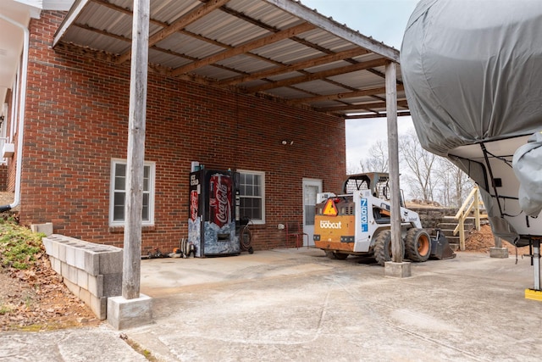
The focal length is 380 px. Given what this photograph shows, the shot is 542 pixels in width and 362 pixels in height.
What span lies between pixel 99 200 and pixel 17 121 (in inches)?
120

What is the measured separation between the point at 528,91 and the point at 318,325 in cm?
298

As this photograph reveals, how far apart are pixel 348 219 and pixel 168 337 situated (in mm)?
5293

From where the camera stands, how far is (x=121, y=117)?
8.58 meters

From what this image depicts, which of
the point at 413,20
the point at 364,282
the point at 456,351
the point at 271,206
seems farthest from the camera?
the point at 271,206

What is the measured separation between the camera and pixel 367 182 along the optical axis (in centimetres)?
919

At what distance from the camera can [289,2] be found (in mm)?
6141

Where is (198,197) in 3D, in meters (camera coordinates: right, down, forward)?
(-1.74, 0.39, 9.18)

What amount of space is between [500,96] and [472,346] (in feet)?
7.52

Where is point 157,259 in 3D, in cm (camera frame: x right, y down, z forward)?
(-258, 178, 862)

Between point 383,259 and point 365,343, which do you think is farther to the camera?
point 383,259

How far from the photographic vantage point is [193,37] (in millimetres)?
7688

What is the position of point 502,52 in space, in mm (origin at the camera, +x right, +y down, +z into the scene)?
(2074, -1145, 3412)

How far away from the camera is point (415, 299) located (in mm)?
5172

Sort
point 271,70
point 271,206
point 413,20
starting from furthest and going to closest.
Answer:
point 271,206
point 271,70
point 413,20

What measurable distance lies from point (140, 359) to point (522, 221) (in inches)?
199

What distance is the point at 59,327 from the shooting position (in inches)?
155

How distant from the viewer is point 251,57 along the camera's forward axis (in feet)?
28.4

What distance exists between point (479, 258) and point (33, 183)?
10.5 metres

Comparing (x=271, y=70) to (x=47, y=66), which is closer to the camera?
(x=47, y=66)

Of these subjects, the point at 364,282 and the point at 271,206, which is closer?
the point at 364,282

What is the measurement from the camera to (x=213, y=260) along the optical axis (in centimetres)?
866

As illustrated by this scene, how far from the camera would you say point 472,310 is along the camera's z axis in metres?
4.61
